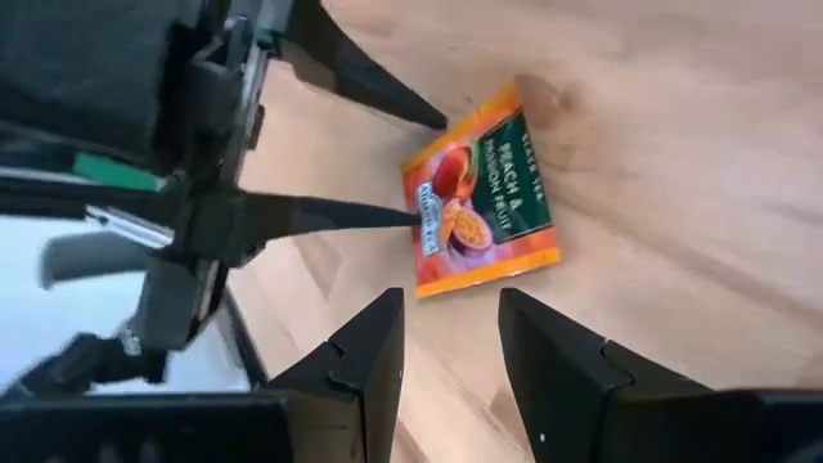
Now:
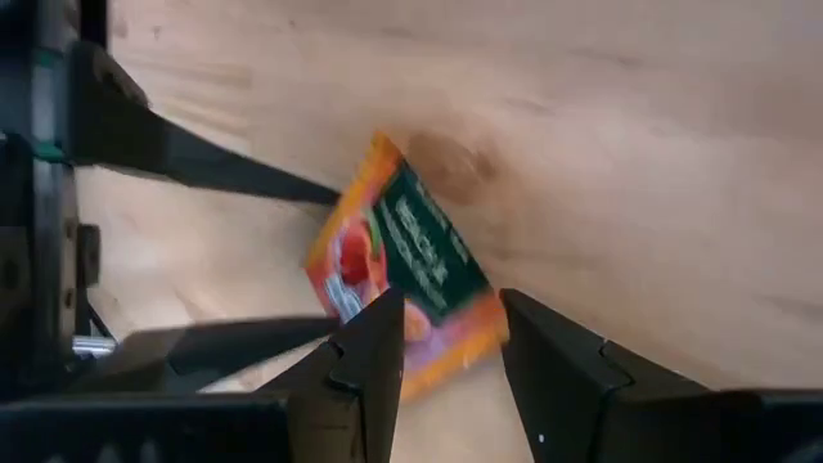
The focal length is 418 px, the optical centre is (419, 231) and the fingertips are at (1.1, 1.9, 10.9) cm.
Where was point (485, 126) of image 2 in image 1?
[574, 70]
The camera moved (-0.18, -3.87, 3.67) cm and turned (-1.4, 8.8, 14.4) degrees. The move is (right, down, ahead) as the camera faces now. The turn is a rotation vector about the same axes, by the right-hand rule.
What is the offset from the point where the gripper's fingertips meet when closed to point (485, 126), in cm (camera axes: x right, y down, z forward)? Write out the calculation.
Same point in image 1: (574, 70)
Lens distortion: small
Corrected for the turn = (574, 70) rotated by (1.4, -8.8, -14.4) degrees = (462, 39)
Shift in y = 39 - 126 = -87 px
Pixels from centre = 39 - 231 = -192 px
Depth = (focal length * move down - pixels from centre * move ahead) / shift = (418 * (-3.87) - (-192) * 3.67) / (-87) = (-1617.66 - (-704.64)) / (-87) = -913.02 / (-87) = 10.5 cm
Right of the camera = (x - centre x) * depth / focal length = (485 - 419) * 10.5 / 418 = 1.7 cm
Down from the camera = (y - centre y) * depth / focal length = (126 - 231) * 10.5 / 418 = -2.6 cm
Offset = (right, down, depth) - fingertips = (1.7, -2.6, 10.5) - (1.1, 1.9, 10.9) = (0.6, -4.5, -0.4) cm
Between the fingers? no
